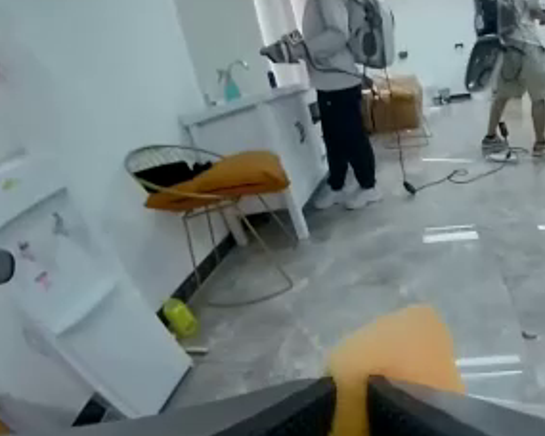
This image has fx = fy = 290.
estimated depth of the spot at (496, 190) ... 141.4 cm.
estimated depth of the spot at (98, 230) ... 83.7 cm.
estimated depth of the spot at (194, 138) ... 161.2 cm.
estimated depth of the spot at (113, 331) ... 83.0 cm.
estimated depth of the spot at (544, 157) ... 157.5 cm.
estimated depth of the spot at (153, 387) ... 90.1 cm.
